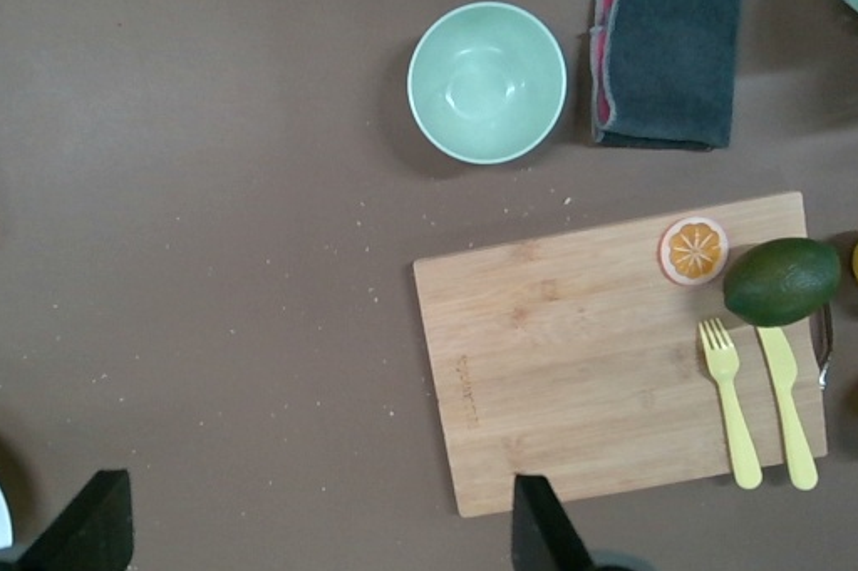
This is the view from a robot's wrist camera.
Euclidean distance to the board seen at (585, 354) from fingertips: 44.6 cm
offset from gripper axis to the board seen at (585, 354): 20.2 cm right, then 7.3 cm down
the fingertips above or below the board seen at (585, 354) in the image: below
